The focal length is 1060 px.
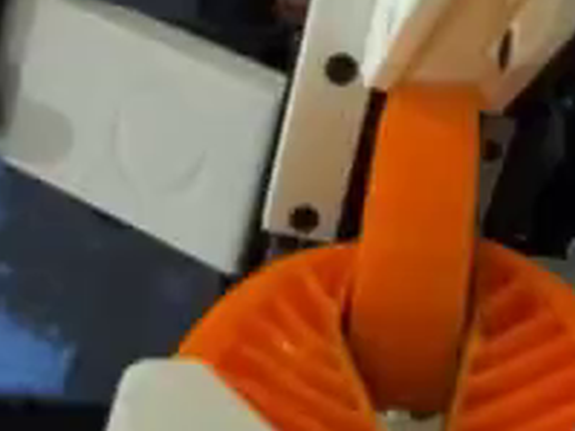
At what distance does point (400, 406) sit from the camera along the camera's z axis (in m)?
0.143

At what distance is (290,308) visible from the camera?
144 mm

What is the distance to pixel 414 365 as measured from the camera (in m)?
0.141

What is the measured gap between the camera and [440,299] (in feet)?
0.462
